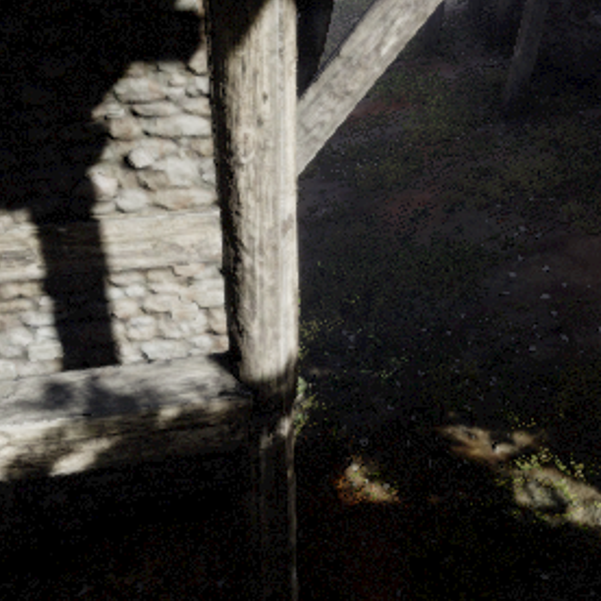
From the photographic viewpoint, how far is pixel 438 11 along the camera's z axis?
1654 centimetres

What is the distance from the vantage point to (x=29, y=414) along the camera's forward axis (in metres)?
4.18

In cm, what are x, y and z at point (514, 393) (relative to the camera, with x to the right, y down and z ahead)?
(246, 101, 813)

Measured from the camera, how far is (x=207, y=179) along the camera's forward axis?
596 cm

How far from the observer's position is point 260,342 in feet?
13.7

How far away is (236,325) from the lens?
418cm

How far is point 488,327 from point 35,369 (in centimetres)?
526

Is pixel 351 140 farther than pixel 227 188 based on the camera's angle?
Yes

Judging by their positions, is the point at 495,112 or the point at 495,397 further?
the point at 495,112

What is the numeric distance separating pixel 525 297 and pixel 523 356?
38.6 inches

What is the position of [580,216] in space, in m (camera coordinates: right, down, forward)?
(4.12, -1.26, 9.97)

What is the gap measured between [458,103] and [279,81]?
12.2 m

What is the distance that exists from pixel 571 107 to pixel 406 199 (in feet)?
14.3

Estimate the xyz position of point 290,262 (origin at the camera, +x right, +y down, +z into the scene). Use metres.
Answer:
(-0.05, -0.24, 4.01)

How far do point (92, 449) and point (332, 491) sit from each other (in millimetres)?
4032

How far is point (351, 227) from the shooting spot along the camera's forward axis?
11324mm

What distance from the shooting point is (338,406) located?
857 cm

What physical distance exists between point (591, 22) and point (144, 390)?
10.0 m

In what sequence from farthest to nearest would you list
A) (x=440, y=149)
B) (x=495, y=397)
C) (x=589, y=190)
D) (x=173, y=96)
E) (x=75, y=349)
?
(x=440, y=149) > (x=589, y=190) > (x=495, y=397) > (x=75, y=349) > (x=173, y=96)

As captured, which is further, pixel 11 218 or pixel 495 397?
pixel 495 397

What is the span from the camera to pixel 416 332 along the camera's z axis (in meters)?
9.17

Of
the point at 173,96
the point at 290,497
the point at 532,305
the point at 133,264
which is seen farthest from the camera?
the point at 532,305

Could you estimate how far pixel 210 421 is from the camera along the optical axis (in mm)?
4384
